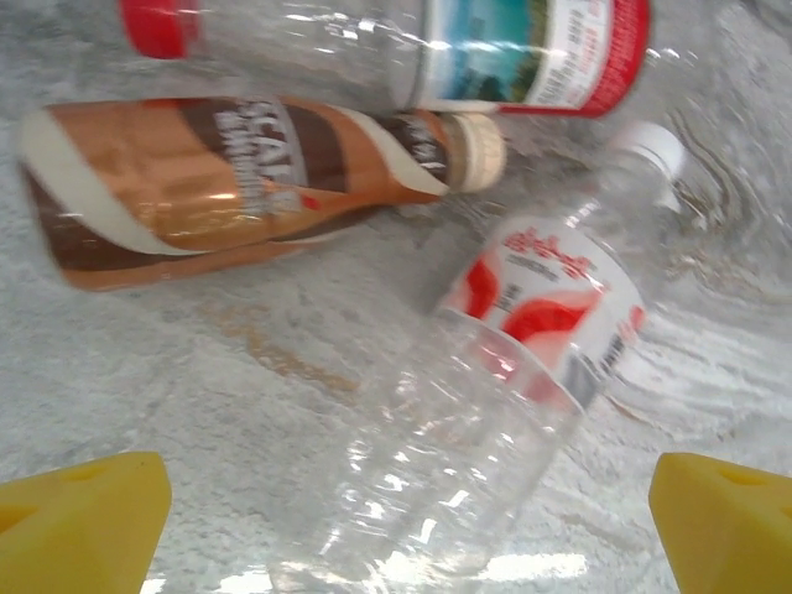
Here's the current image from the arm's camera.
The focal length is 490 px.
<question>If the photo is rotated 180 degrees, on which side of the brown bottle seen at 235,173 does the red-capped bottle seen at 495,50 appear, left or right?</question>
<answer>Left.</answer>
<question>Compared with panning left, does panning the camera right carry less or more chance of the brown bottle seen at 235,173 blocking the middle of the view?</question>
<answer>Less.</answer>
